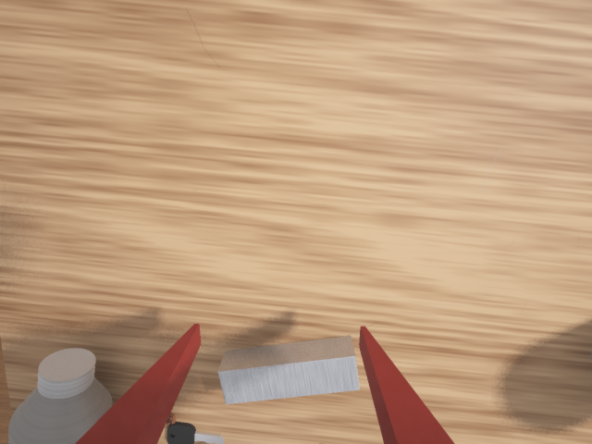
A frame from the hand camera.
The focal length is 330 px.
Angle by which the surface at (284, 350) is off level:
90°
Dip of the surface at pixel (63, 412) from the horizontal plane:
43°
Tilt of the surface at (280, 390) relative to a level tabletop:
0°
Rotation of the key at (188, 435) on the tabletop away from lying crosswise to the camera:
7°
